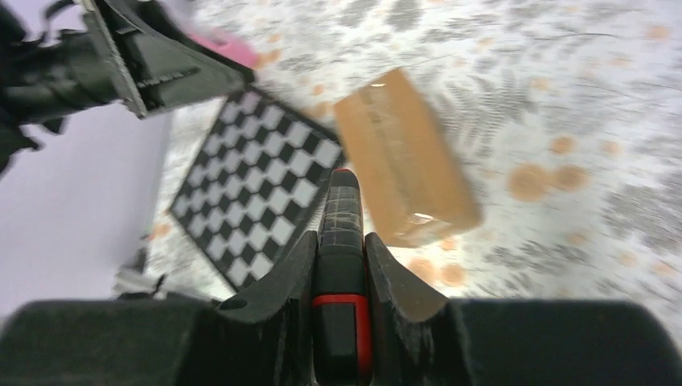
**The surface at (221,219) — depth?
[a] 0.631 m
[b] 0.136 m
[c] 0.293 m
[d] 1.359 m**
a

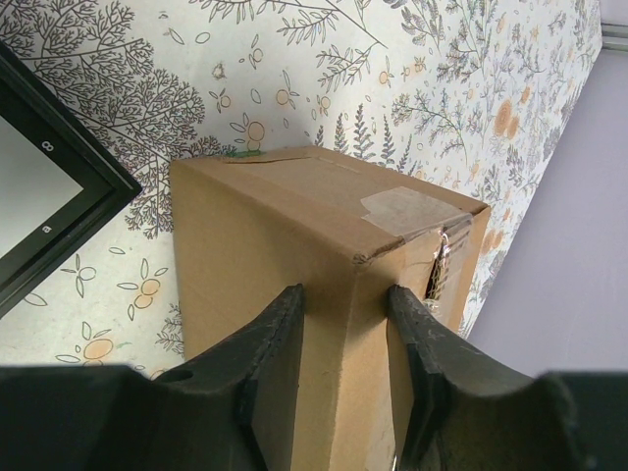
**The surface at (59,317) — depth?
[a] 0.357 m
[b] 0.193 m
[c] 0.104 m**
b

